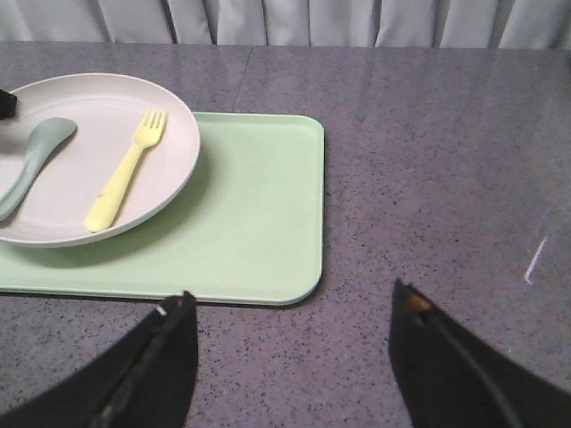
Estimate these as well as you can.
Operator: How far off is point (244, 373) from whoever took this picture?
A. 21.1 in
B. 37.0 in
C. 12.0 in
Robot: C. 12.0 in
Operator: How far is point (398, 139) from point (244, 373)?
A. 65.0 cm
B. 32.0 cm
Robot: B. 32.0 cm
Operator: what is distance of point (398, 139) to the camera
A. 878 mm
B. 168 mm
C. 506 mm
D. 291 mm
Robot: C. 506 mm
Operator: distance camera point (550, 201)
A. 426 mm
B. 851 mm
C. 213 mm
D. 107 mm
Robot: A. 426 mm
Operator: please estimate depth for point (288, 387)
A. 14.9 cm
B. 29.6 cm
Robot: B. 29.6 cm
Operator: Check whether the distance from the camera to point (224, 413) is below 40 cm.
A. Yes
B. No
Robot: A. Yes
